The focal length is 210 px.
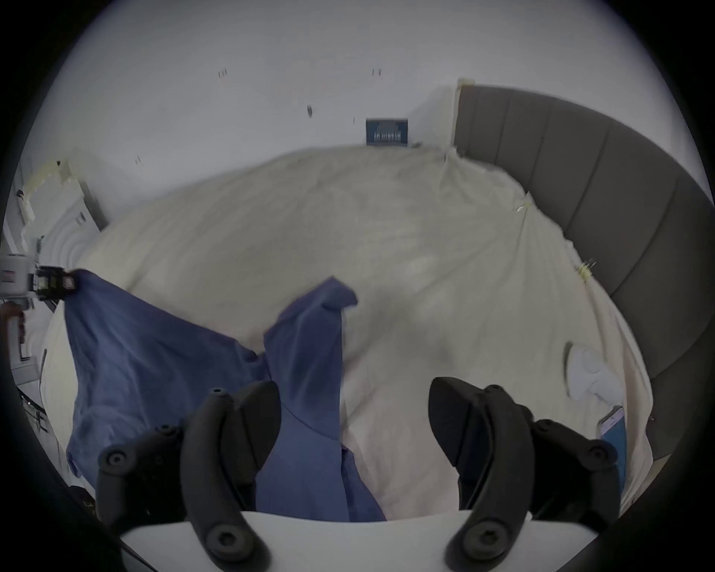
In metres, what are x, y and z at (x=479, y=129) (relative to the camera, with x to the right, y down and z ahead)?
(0.388, -0.502, 0.476)

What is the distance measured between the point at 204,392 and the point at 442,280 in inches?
11.91

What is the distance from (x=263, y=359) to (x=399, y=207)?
315mm

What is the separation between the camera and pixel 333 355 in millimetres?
186

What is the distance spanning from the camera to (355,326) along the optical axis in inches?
8.55

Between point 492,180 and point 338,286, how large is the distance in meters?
0.47

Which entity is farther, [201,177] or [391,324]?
[201,177]

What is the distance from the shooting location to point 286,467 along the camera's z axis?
0.12m

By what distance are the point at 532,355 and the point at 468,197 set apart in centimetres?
32.9

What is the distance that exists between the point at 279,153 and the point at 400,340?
93.3cm

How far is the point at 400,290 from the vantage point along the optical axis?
0.786 feet

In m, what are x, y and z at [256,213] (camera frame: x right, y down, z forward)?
(-0.206, -0.147, 0.381)

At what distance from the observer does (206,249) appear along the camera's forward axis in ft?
1.05

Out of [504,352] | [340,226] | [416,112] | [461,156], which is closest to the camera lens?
[504,352]

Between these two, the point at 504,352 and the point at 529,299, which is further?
the point at 529,299

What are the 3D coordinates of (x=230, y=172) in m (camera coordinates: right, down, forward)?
(-0.502, -0.450, 0.656)

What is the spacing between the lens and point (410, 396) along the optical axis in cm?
16.9

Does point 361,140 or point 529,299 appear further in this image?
point 361,140

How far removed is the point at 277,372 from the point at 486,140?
2.476 feet

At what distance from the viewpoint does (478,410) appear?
0.204 feet

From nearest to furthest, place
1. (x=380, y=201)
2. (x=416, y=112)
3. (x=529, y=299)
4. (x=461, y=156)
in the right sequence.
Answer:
(x=529, y=299), (x=380, y=201), (x=461, y=156), (x=416, y=112)

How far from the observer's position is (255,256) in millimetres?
298

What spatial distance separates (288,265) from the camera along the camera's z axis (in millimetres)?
280
